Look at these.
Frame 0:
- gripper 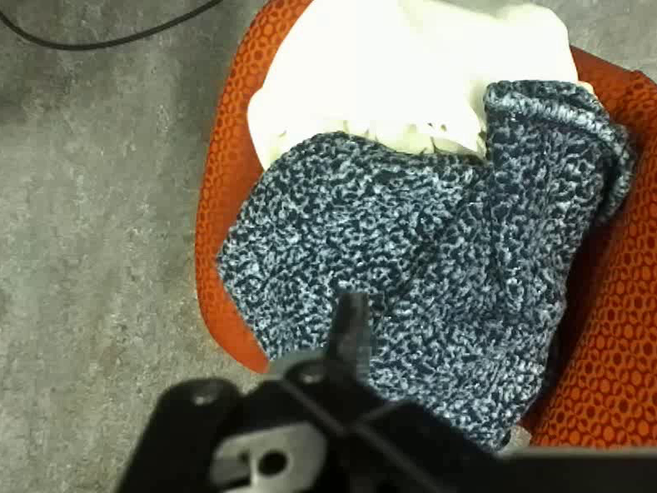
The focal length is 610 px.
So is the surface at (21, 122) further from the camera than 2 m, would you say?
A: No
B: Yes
A
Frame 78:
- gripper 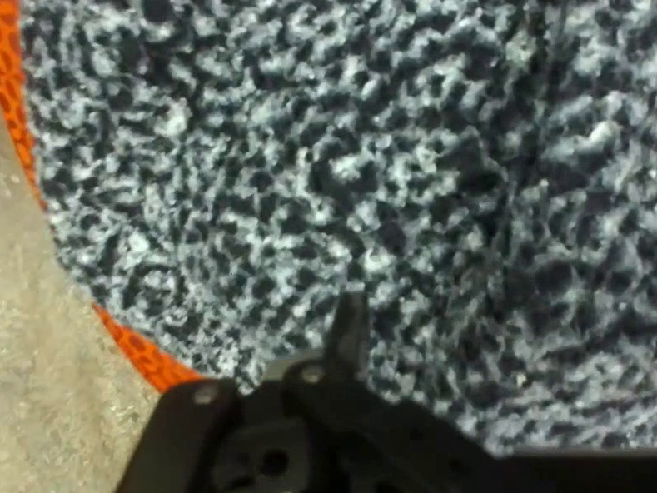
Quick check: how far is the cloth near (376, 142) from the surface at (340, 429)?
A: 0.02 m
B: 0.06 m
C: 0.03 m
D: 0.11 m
D
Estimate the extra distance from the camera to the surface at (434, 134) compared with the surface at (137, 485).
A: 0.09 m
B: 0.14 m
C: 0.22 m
A
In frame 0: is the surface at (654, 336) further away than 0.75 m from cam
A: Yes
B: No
B
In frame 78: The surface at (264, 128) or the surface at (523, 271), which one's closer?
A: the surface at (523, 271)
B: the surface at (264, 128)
A
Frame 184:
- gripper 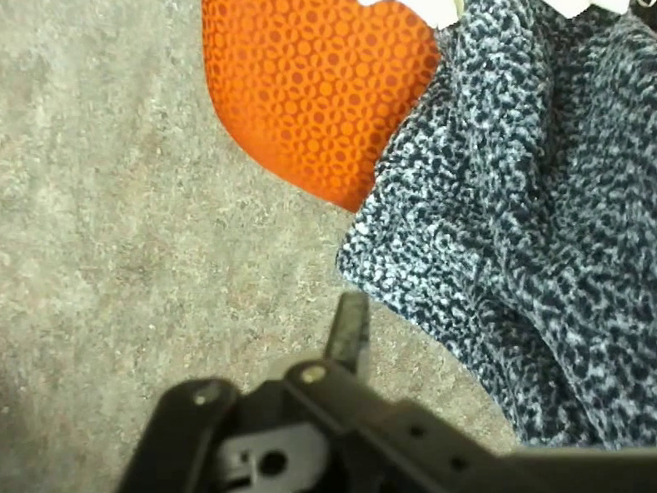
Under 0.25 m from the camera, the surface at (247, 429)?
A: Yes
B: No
A
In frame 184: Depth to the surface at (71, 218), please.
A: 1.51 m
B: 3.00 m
A
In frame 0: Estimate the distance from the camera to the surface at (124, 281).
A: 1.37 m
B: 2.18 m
A
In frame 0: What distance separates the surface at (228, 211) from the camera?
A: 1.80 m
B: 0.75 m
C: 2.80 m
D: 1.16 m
B
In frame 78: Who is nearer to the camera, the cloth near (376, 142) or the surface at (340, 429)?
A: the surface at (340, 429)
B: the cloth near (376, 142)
A
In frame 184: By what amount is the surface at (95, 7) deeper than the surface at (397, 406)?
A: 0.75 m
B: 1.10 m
B
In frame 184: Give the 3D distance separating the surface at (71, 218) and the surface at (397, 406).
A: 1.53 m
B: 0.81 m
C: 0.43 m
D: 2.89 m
A
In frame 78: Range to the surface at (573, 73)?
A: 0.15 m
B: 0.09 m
A
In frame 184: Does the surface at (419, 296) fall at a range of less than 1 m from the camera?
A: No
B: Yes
B
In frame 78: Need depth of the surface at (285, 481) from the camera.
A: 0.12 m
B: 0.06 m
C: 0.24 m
A
